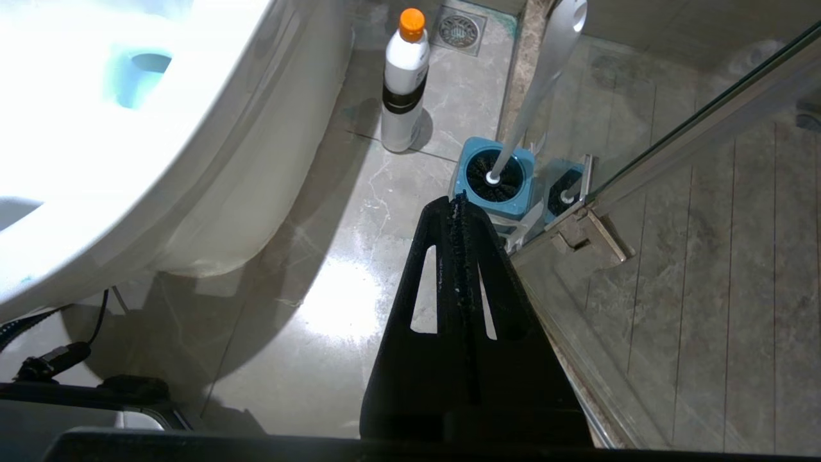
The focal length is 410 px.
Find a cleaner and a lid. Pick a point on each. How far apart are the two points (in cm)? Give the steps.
Cleaner: at (408, 49), depth ≈ 52.0 cm
Lid: at (412, 20), depth ≈ 49.6 cm
Difference across the image ≈ 2.5 cm
Depth difference = 52.0 − 49.6 = 2.4 cm
Total distance = √(difference across the image² + depth difference²) = √(2.5² + 2.4²) = 3.5 cm
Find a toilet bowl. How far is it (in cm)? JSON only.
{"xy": [167, 106], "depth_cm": 29.2}
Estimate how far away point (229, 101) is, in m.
0.317
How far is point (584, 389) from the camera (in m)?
0.597
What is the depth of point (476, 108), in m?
0.767
